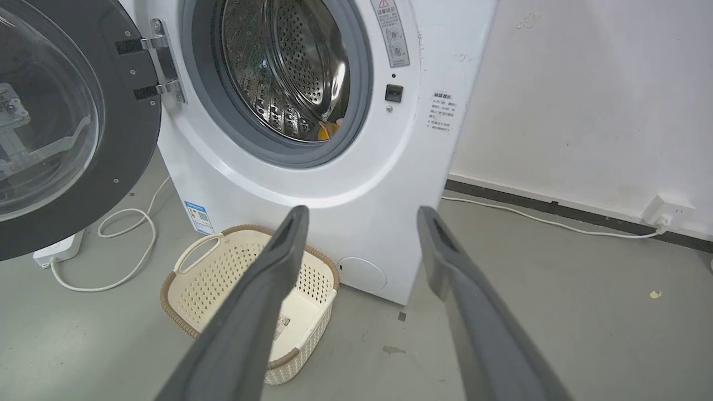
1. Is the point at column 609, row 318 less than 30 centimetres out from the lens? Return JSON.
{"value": false}
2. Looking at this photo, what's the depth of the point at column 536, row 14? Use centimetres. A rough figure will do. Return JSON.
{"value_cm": 64}
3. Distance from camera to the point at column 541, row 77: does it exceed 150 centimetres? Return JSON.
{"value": false}
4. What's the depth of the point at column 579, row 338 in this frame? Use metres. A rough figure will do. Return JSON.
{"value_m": 0.59}
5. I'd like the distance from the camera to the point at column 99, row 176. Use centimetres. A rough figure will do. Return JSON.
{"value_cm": 44}
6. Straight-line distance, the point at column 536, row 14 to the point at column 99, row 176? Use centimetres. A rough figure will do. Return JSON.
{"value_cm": 99}
